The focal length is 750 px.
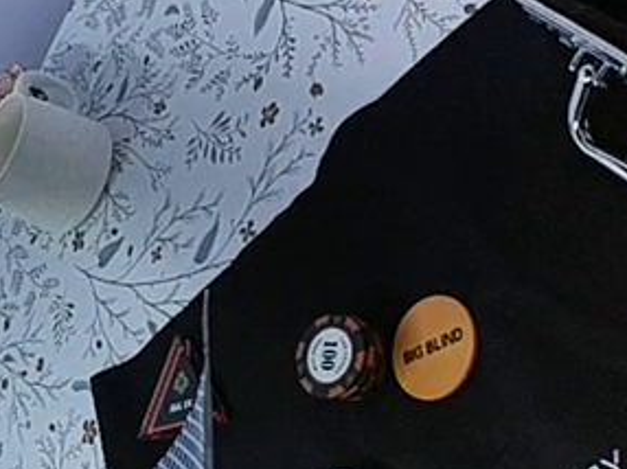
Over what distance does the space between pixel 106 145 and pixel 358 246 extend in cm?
28.2

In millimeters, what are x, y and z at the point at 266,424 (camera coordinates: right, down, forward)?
(-24, 101, 391)

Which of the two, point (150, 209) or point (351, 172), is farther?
point (150, 209)

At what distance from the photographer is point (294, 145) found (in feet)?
1.49

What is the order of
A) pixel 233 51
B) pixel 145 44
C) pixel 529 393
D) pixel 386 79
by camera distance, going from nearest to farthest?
1. pixel 529 393
2. pixel 386 79
3. pixel 233 51
4. pixel 145 44

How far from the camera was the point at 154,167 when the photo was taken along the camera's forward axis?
54.3 cm

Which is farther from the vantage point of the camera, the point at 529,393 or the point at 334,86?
the point at 334,86

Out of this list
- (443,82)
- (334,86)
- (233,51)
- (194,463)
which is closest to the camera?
(194,463)

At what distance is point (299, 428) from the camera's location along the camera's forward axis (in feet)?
1.24

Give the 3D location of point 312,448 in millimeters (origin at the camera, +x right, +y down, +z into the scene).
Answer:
(1, 107, 367)

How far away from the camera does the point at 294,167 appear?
44.7cm

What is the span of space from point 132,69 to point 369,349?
0.38 m

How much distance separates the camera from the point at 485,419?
0.31 metres

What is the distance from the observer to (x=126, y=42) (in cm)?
64.2

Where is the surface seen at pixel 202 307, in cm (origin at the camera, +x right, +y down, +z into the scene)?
(-6.8, 4.5, 45.6)

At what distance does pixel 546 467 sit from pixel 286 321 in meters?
0.17

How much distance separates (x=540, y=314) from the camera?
312mm

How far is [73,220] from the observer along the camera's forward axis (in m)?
0.58

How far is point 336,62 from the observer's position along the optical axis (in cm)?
45.3

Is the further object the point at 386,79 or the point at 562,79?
the point at 386,79

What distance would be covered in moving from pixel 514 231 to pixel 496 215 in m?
0.01

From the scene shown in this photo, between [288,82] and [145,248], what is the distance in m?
0.15

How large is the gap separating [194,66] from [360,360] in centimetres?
30.9
